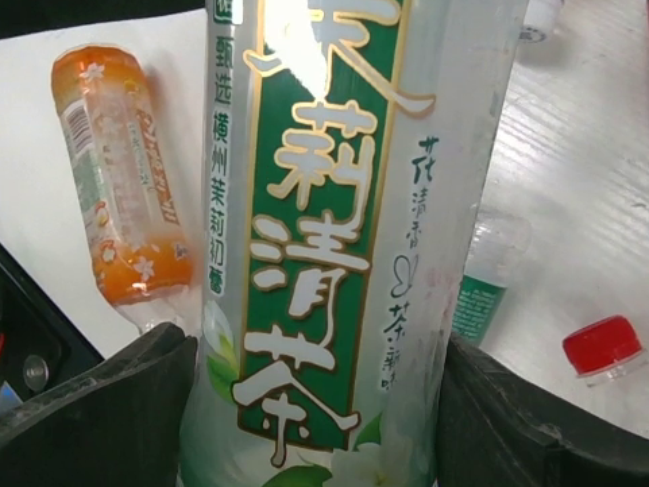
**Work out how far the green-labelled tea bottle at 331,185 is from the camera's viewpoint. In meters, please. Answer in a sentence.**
It's roughly 0.088 m from the lens.

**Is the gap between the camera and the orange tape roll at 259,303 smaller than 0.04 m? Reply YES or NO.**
I don't see the orange tape roll anywhere in the frame.

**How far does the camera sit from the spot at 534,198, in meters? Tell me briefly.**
Depth: 0.320 m.

